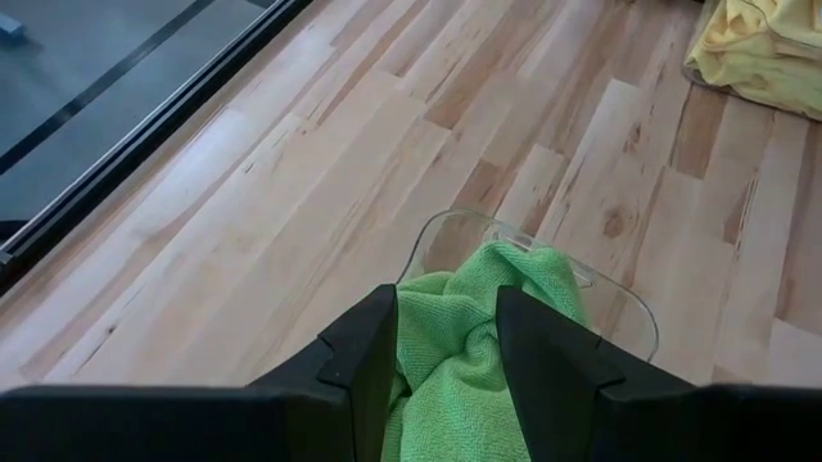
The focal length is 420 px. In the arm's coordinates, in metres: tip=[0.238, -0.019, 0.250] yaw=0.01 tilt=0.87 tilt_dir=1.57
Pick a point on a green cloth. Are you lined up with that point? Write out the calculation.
Green cloth: pixel (452, 417)
Going straight down, the gripper lands at: (429, 399)
Offset right in the picture ≈ 0.013 m
Offset up in the picture ≈ -0.011 m
Picture right, in the arm's axes = (cos(yaw), sin(yaw)) = (cos(0.01), sin(0.01)) = (1.000, 0.010)
Picture up, in the arm's axes = (-sin(yaw), cos(yaw)) = (-0.010, 1.000)
Move = offset right × picture right + offset up × picture up = 0.013 × (1.000, 0.010) + (-0.011) × (-0.010, 1.000) = (0.013, -0.011) m
New position = tip + move = (0.238, -0.019) + (0.013, -0.011) = (0.251, -0.030) m
Distance to move = √(0.013² + (-0.011)²) = 0.017 m
Lined up (within 0.02 m)? 0.017 < 0.02, so yes
